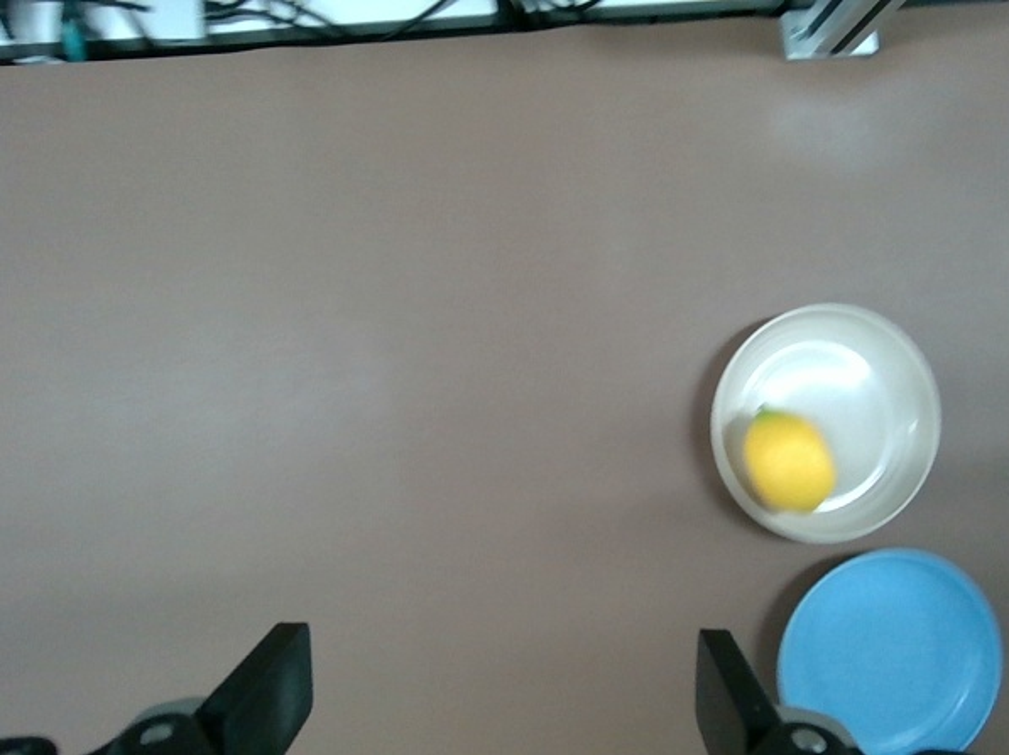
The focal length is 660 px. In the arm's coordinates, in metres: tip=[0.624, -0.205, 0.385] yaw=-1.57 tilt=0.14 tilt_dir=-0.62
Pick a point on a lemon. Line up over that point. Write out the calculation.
Lemon: pixel (786, 451)
Where the gripper would land: (499, 498)
Gap right in the image ≈ 0.224 m
Gap up in the image ≈ 0.035 m
Image right, in the arm's axes = (cos(yaw), sin(yaw)) = (cos(-1.57), sin(-1.57)) = (0.001, -1.000)
Image up, in the arm's axes = (-sin(yaw), cos(yaw)) = (1.000, 0.001)
Move = gap right × image right + gap up × image up = 0.224 × (0.001, -1.000) + 0.035 × (1.000, 0.001) = (0.035, -0.224) m
New position = tip + move = (0.624, -0.205) + (0.035, -0.224) = (0.659, -0.429) m
Length of the move = √(0.035² + (-0.224)²) = 0.227 m
Lined up before the move (within 0.02 m)? 0.227 ≥ 0.02, so no
